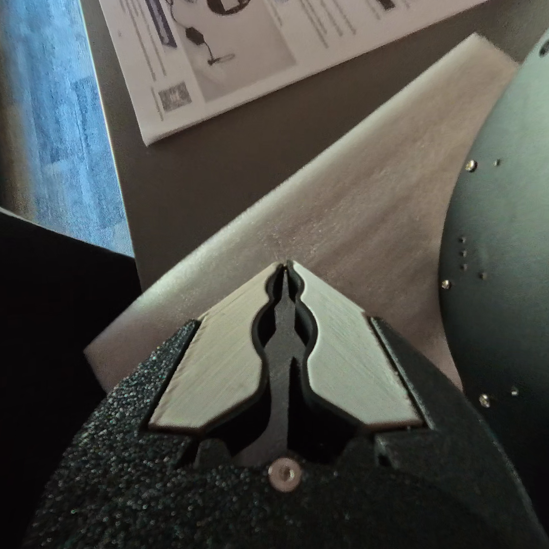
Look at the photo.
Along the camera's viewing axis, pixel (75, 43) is 1928 mm out.
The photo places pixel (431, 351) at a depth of 137 mm.
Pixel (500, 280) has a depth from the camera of 114 mm.
